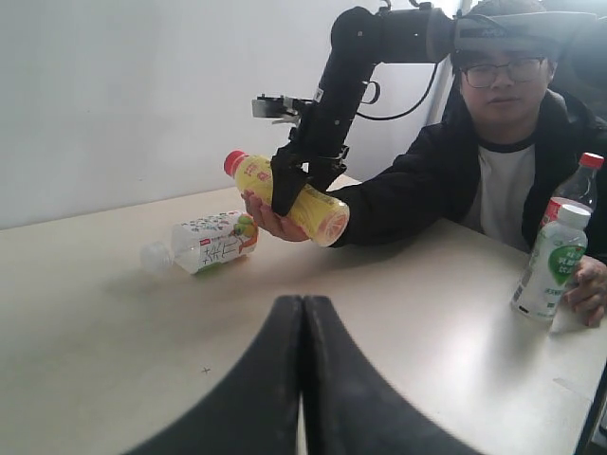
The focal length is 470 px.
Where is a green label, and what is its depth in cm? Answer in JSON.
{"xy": [563, 260], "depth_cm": 64.8}
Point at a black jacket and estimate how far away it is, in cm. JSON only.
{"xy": [429, 185], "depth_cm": 89.6}
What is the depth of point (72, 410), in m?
0.411
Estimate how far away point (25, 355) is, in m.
0.457
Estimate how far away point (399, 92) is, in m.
1.307
